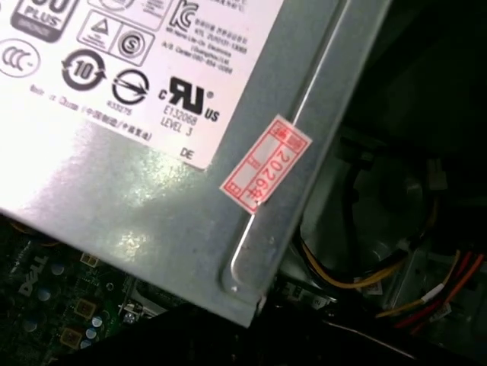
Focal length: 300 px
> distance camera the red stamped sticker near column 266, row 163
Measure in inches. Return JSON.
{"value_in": 1.9}
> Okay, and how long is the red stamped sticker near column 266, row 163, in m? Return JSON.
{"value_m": 0.015}
